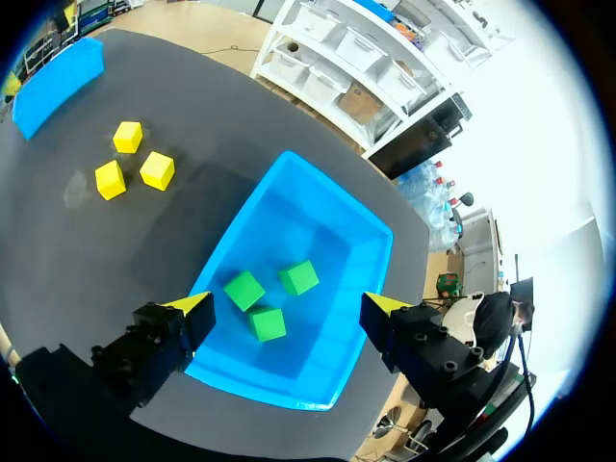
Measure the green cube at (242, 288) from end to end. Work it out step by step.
Physical span ≈ 3.0 cm
Edges: (234, 278), (254, 302)
Apparent span = sqrt((254 - 234)^2 + (302 - 278)^2) = 31 px
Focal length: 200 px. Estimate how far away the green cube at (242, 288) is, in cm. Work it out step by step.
Distance from the camera = focal length * physical span / apparent span = 200 * 3.0 / 31 = 19.4 cm
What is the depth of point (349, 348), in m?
0.173
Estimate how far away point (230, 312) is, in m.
0.195
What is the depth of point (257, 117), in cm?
29.1
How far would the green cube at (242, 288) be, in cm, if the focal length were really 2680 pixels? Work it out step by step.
Distance from the camera = focal length * physical span / apparent span = 2680 * 3.0 / 31 = 259.4 cm
